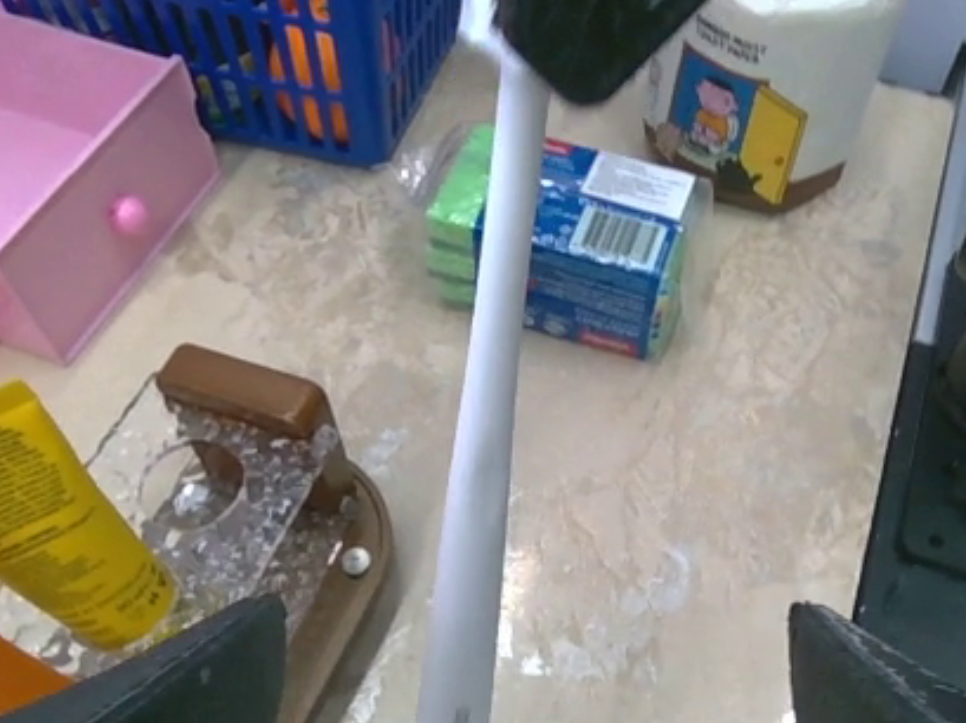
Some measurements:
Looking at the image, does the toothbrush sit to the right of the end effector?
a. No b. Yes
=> a
